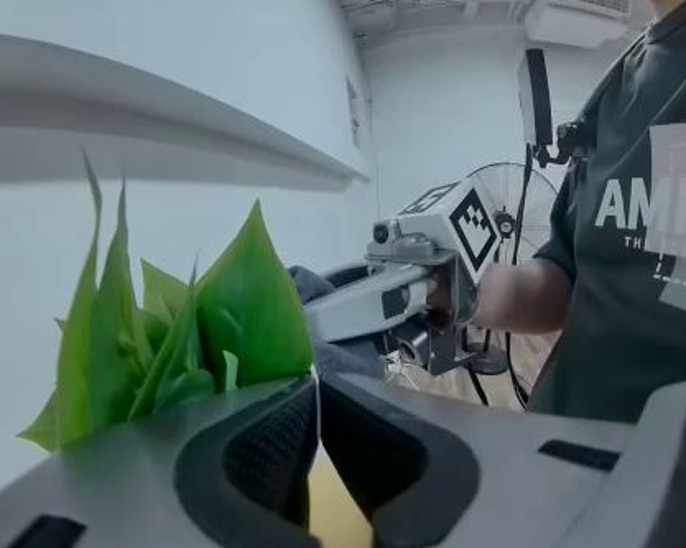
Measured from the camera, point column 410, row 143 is 2323 mm away.
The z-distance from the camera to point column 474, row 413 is 71 mm.
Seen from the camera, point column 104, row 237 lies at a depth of 344 mm.
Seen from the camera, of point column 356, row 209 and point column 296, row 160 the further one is point column 356, row 209.
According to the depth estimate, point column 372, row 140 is 2435 mm from the camera.
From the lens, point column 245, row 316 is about 105 mm away.
